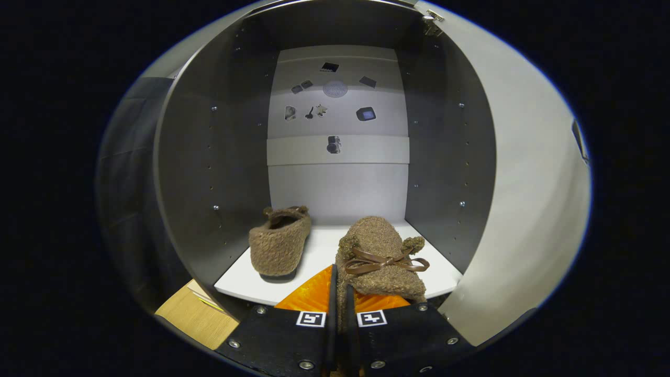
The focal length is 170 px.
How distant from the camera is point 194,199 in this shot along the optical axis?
0.15 metres

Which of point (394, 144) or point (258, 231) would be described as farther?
point (394, 144)

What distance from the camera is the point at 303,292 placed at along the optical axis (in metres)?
0.10

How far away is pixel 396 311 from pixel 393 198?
35.9cm

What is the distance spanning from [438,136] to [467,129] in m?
0.08

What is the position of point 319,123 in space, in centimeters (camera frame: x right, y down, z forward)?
(-4.6, -18.7, 35.6)

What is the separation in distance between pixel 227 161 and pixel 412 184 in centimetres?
37.0

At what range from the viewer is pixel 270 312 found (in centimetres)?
6.0

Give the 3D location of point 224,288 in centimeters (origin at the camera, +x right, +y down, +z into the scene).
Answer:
(-15.2, 14.2, 15.5)

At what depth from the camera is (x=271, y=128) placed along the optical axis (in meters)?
0.35

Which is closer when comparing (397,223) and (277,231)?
(277,231)

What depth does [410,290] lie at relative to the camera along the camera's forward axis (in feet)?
0.29

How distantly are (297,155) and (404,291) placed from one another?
0.36 meters

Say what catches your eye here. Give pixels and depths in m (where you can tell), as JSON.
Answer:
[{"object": "pale back panel", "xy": [337, 115], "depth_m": 0.353}, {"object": "cabinet door", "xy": [523, 209]}, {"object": "door hinge", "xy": [432, 23]}]

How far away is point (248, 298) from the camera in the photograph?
0.15 metres

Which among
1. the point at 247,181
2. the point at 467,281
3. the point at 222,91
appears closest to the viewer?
the point at 467,281

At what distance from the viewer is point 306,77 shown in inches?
12.78

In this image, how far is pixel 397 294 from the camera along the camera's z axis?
89 mm
